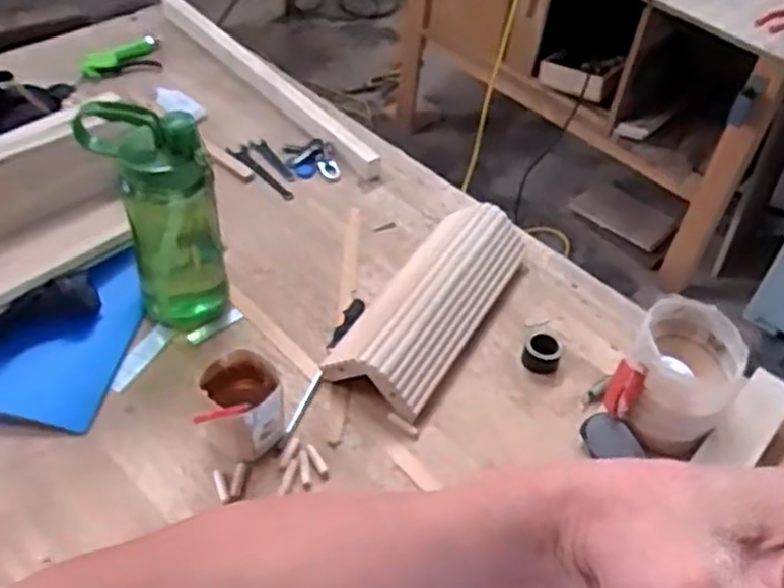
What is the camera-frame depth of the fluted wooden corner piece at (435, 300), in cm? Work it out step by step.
Edges: (495, 205), (373, 386)
Actual span parallel to the image plane: about 27.0 cm
Span in pixels = sqrt((495 - 373)^2 + (386 - 205)^2) = 218 px
Focal length: about 780 px
Depth = focal length * actual span / span in pixels = 780 * 27.0 / 218 = 96.6 cm
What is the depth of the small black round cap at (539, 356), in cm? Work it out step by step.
Edges: (542, 332), (542, 375)
Actual span parallel to the image plane: about 5.3 cm
Span in pixels = 375 - 332 = 43 px
Depth = focal length * actual span / span in pixels = 780 * 5.3 / 43 = 96.1 cm
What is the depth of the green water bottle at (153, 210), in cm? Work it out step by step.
Edges: (121, 101), (211, 323)
Actual span parallel to the image plane: about 26.5 cm
Span in pixels = sqrt((211 - 121)^2 + (323 - 101)^2) = 240 px
Depth = focal length * actual span / span in pixels = 780 * 26.5 / 240 = 86.1 cm
